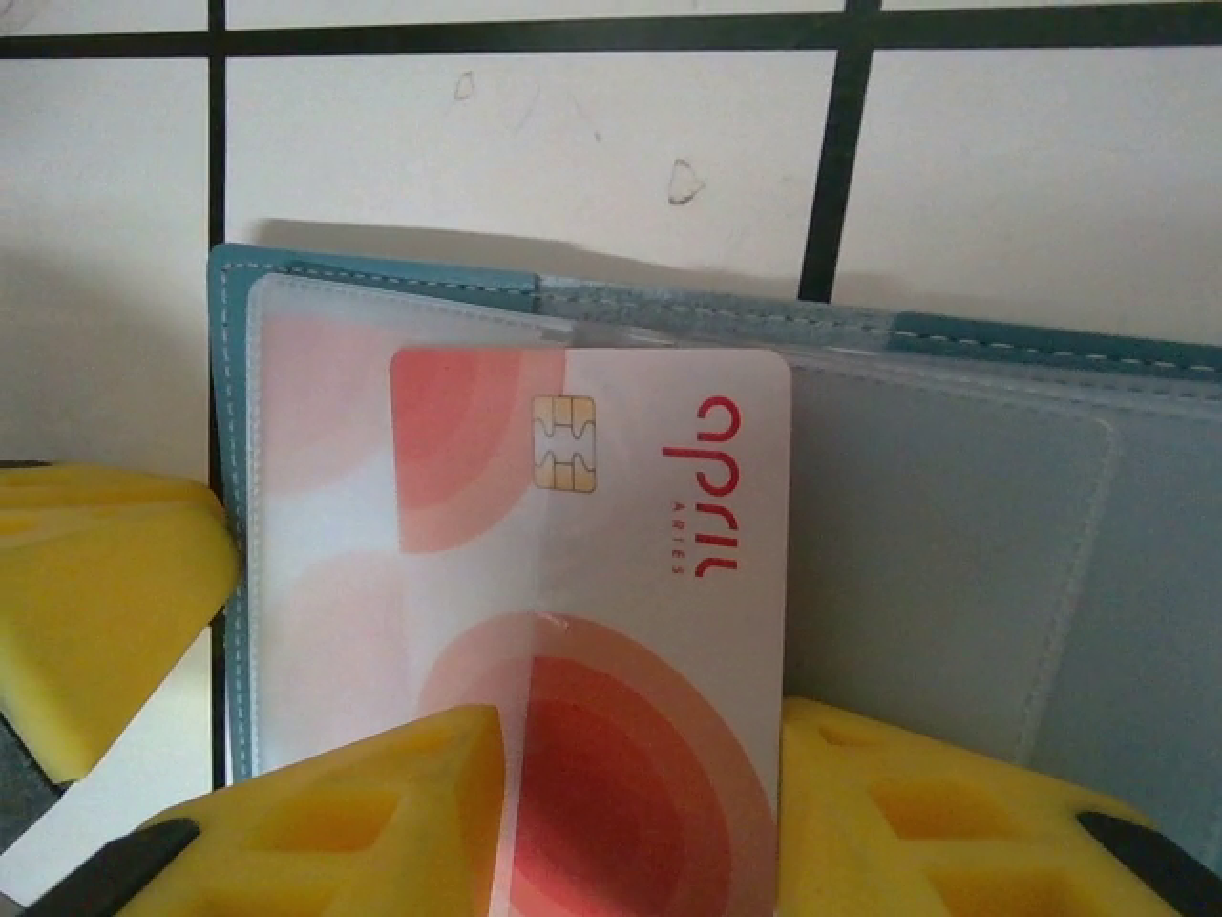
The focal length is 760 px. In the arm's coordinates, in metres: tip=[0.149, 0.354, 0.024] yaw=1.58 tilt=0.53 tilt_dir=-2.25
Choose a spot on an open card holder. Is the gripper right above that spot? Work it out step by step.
Open card holder: at (955, 535)
Where the gripper would land: (627, 745)
Gap right in the picture ≈ 0.036 m
Gap up in the picture ≈ 0.028 m
Picture right, in the arm's axes = (cos(yaw), sin(yaw)) = (cos(1.58), sin(1.58)) = (-0.009, 1.000)
Picture up, in the arm's axes = (-sin(yaw), cos(yaw)) = (-1.000, -0.009)
Move = gap right * picture right + gap up * picture up = 0.036 * (-0.009, 1.000) + 0.028 * (-1.000, -0.009) = (-0.028, 0.036) m
Goal = tip + move = (0.149, 0.354) + (-0.028, 0.036) = (0.121, 0.390) m
Length of the move = sqrt((-0.028)^2 + 0.036^2) = 0.046 m
Lined up (within 0.02 m)? 0.046 >= 0.02, so no
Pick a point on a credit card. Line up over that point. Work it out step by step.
Credit card: at (611, 574)
Where the gripper would land: (627, 745)
Gap right in the picture ≈ 0.001 m
Gap up in the picture ≈ 0.023 m
Picture right, in the arm's axes = (cos(yaw), sin(yaw)) = (cos(1.58), sin(1.58)) = (-0.009, 1.000)
Picture up, in the arm's axes = (-sin(yaw), cos(yaw)) = (-1.000, -0.009)
Move = gap right * picture right + gap up * picture up = 0.001 * (-0.009, 1.000) + 0.023 * (-1.000, -0.009) = (-0.023, 0.001) m
Goal = tip + move = (0.149, 0.354) + (-0.023, 0.001) = (0.126, 0.355) m
Length of the move = sqrt((-0.023)^2 + 0.001^2) = 0.023 m
Lined up before the move (within 0.02 m)? 0.023 >= 0.02, so no
